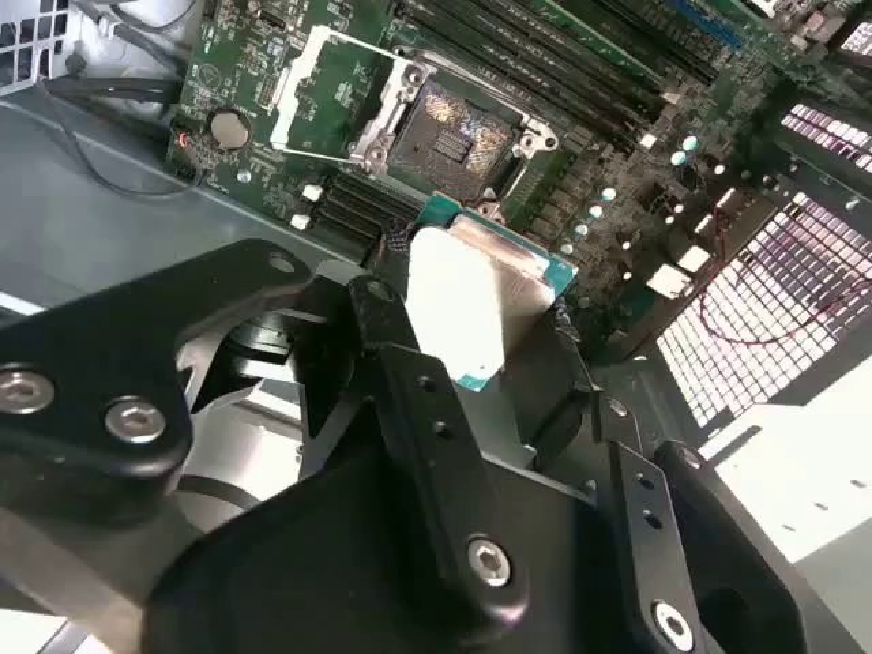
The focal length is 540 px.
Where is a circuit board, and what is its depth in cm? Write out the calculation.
Position in the image: (589, 123)
Edges: (179, 171), (745, 171)
Size in pixels = 745 - 179 = 566 px
True size ≈ 32.5 cm
Distance from the camera = focal length × true size / size in pixels = 540 × 32.5 / 566 = 31.0 cm
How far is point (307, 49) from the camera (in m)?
0.23
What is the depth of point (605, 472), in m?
0.09
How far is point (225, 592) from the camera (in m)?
0.05
